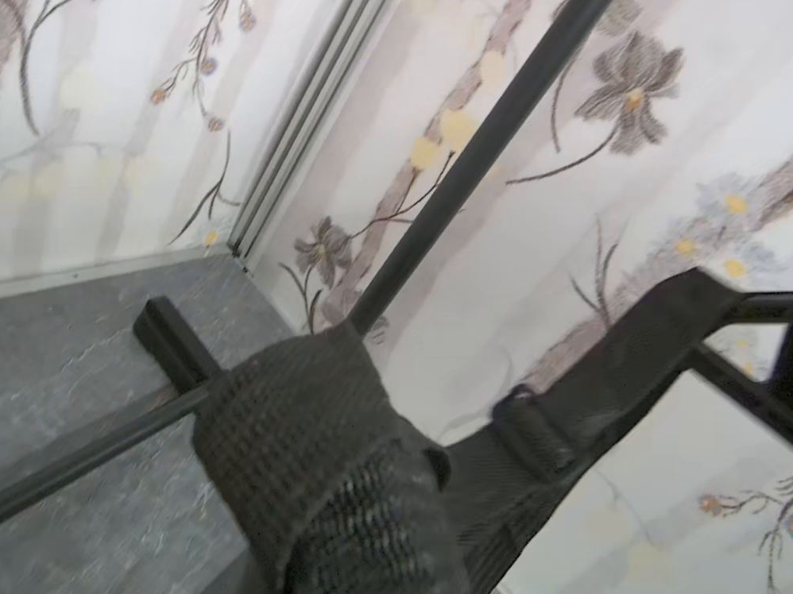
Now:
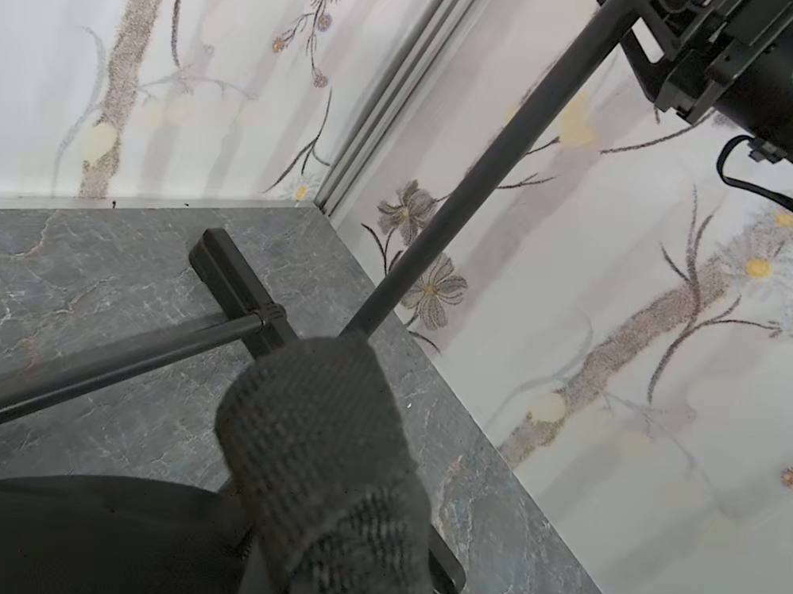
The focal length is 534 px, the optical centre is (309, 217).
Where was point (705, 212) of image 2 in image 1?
[610, 241]
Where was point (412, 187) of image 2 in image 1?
[326, 223]
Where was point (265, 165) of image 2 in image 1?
[165, 217]
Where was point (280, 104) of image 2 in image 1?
[170, 156]
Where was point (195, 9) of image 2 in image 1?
[48, 74]
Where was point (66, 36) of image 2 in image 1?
out of view
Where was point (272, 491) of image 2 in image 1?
on the gripper
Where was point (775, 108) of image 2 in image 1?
moved
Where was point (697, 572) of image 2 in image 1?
out of view
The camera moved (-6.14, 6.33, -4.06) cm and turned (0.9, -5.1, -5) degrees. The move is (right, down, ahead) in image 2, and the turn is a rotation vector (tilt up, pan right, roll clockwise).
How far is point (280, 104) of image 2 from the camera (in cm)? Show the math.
In image 1: (170, 156)
Lens distortion: small
Without the rotation = (170, 156) rotated by (-0.9, 5.1, 5) degrees = (225, 156)
Shift in x = 225 - 280 = -55 px
Pixels from centre = 225 - 309 = -84 px
Depth = (focal length × move right - pixels from centre × move ahead) / shift = (534 × (-6.14) - (-84) × (-4.06)) / (-55) = (-3278.76 - 341.04) / (-55) = -3619.8 / (-55) = 65.8 cm
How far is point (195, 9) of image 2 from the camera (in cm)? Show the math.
In image 1: (48, 74)
Lens distortion: small, but non-square pixels can throw off triangulation
Depth ≈ 50.9 cm
